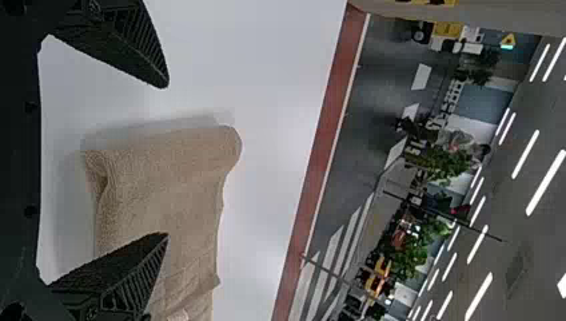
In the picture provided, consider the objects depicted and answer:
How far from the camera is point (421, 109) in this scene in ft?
27.372

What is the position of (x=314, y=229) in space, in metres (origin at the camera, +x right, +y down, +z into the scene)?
(0.421, 0.947, 3.910)

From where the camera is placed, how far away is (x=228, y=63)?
34.9cm

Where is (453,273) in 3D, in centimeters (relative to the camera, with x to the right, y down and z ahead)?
(544.8, 365.9, 918.1)

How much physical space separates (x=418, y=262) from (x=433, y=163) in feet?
13.545

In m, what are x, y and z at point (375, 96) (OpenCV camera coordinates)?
(1.342, -0.902, 4.185)

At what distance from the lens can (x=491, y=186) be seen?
8.957 meters

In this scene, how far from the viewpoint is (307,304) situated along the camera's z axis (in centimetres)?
500.2

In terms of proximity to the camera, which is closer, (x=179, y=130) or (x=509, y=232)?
(x=179, y=130)

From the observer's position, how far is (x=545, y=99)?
726.1 centimetres

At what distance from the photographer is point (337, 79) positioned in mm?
2820

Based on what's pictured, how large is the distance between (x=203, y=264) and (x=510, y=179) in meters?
9.098

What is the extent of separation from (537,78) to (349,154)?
29.864ft

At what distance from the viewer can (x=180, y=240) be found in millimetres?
355

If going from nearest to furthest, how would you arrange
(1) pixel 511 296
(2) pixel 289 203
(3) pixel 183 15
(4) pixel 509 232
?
(3) pixel 183 15
(2) pixel 289 203
(1) pixel 511 296
(4) pixel 509 232

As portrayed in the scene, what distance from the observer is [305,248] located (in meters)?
3.863

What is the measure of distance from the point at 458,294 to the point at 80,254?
932.4cm

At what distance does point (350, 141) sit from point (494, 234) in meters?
5.306

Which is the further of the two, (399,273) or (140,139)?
(399,273)

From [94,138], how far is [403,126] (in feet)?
23.408

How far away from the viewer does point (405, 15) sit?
7.556 ft

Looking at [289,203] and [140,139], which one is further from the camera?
[289,203]

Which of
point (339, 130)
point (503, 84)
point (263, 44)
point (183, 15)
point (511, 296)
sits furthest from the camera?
point (503, 84)
